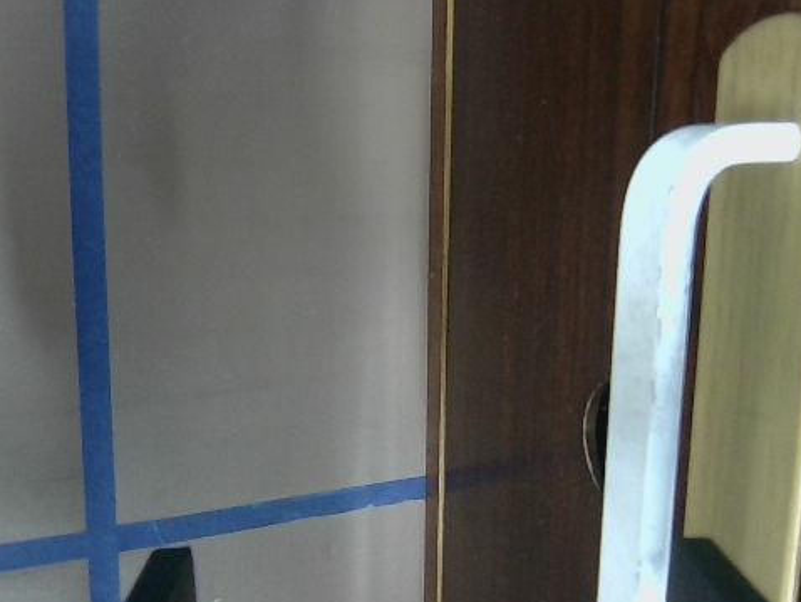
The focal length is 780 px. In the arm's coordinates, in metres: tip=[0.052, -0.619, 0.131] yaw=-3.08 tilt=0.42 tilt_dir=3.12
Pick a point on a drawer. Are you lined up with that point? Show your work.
Drawer: at (547, 295)
Going straight down, the gripper lands at: (252, 391)
Error right in the picture ≈ 0.073 m
Error up in the picture ≈ 0.041 m
Picture right, in the arm's axes = (cos(yaw), sin(yaw)) = (cos(-3.08), sin(-3.08)) = (-0.998, -0.062)
Picture up, in the arm's axes = (-sin(yaw), cos(yaw)) = (0.062, -0.998)
Move = error right × picture right + error up × picture up = 0.073 × (-0.998, -0.062) + 0.041 × (0.062, -0.998) = (-0.070, -0.045) m
Target = tip + move = (0.052, -0.619) + (-0.070, -0.045) = (-0.018, -0.664) m
Distance to move = √((-0.070)² + (-0.045)²) = 0.083 m
Lined up (within 0.02 m)? 0.083 ≥ 0.02, so no
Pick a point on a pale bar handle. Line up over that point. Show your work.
Pale bar handle: at (656, 381)
Going straight down, the gripper lands at: (252, 391)
Error right in the picture ≈ 0.037 m
Error up in the picture ≈ 0.039 m
Picture right, in the arm's axes = (cos(yaw), sin(yaw)) = (cos(-3.08), sin(-3.08)) = (-0.998, -0.062)
Picture up, in the arm's axes = (-sin(yaw), cos(yaw)) = (0.062, -0.998)
Move = error right × picture right + error up × picture up = 0.037 × (-0.998, -0.062) + 0.039 × (0.062, -0.998) = (-0.035, -0.041) m
Target = tip + move = (0.052, -0.619) + (-0.035, -0.041) = (0.017, -0.660) m
Distance to move = √((-0.035)² + (-0.041)²) = 0.054 m
Lined up to begin with (within 0.02 m)? 0.054 ≥ 0.02, so no
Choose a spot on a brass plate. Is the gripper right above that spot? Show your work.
Brass plate: at (773, 346)
Going straight down, the gripper lands at: (252, 391)
Error right in the picture ≈ 0.065 m
Error up in the picture ≈ 0.043 m
Picture right, in the arm's axes = (cos(yaw), sin(yaw)) = (cos(-3.08), sin(-3.08)) = (-0.998, -0.062)
Picture up, in the arm's axes = (-sin(yaw), cos(yaw)) = (0.062, -0.998)
Move = error right × picture right + error up × picture up = 0.065 × (-0.998, -0.062) + 0.043 × (0.062, -0.998) = (-0.062, -0.047) m
Target = tip + move = (0.052, -0.619) + (-0.062, -0.047) = (-0.010, -0.666) m
Distance to move = √((-0.062)² + (-0.047)²) = 0.078 m
Lined up (within 0.02 m)? 0.078 ≥ 0.02, so no
